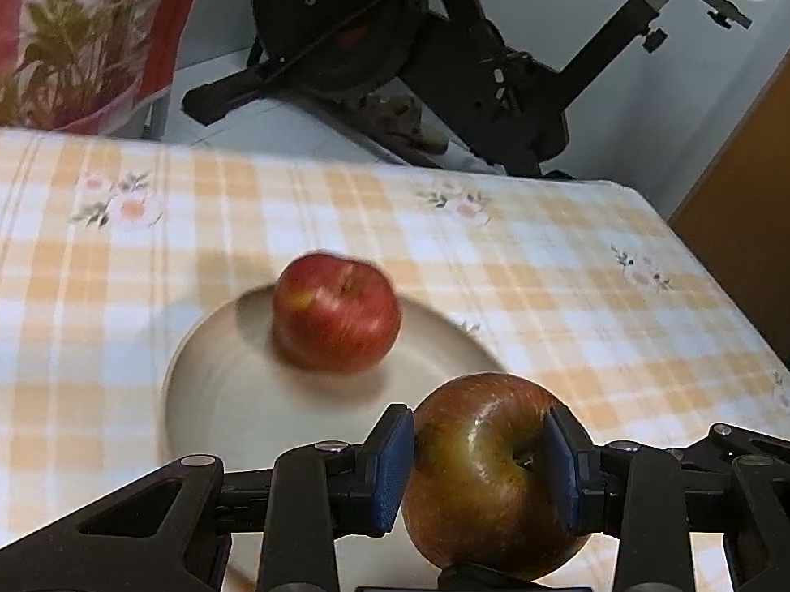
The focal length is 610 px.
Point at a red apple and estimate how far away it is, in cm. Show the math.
Location: (336, 311)
Edge pixels: (272, 307), (401, 318)
Size in the image = √((401 − 272)² + (318 − 307)²) = 129 px
True size ≈ 6.6 cm
Distance = focal length × true size / size in the image = 610 × 6.6 / 129 = 31.2 cm
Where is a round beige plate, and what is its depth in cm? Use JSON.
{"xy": [233, 402], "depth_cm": 28.4}
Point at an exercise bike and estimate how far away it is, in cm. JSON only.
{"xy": [345, 22], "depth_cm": 126.2}
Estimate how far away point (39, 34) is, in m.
0.573
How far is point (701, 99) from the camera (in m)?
1.334
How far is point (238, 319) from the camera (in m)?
0.305
